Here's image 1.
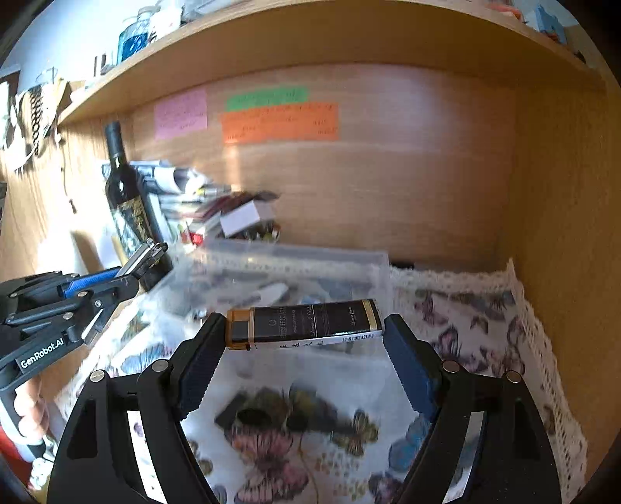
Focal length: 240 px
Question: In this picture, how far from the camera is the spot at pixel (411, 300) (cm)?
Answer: It's roughly 31.0 centimeters from the lens.

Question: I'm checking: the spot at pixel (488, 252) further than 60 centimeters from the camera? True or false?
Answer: false

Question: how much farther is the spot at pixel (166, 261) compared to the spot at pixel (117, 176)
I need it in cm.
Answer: The gap is 10.2 centimeters.

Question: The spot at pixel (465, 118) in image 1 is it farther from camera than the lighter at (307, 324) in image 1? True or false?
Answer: true

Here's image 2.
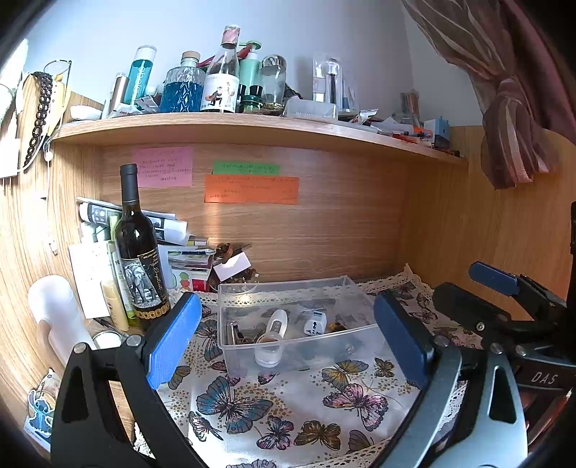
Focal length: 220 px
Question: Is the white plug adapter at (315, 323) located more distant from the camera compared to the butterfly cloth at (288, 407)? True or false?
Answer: true

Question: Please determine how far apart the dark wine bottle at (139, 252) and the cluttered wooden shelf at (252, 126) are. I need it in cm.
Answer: Close to 23.0 centimeters.

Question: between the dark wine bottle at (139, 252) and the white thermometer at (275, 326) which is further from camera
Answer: the white thermometer

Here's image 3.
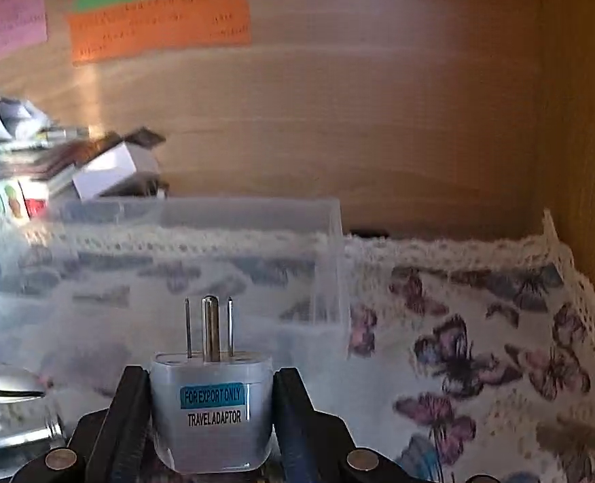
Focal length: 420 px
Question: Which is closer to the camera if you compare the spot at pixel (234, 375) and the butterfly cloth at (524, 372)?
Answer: The spot at pixel (234, 375) is in front.

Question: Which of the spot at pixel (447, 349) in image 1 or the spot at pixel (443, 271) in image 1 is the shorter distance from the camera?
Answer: That's the spot at pixel (447, 349) in image 1.

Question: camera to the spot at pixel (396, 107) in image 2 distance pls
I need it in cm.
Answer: Depth: 50.7 centimeters.

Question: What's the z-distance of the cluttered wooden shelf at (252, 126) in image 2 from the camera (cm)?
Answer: Roughly 24.0 centimeters from the viewpoint.

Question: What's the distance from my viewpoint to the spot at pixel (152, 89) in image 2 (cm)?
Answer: Around 28.1 centimeters.

